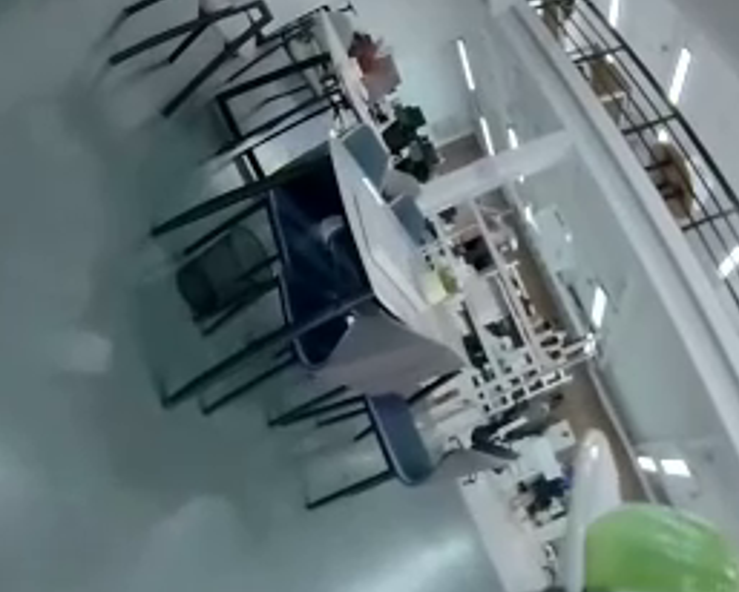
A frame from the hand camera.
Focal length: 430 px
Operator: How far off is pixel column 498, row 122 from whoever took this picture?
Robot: 709 cm from the camera.
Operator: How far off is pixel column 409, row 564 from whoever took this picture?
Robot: 215 cm from the camera.
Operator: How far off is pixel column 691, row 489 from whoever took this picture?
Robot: 413 cm from the camera.
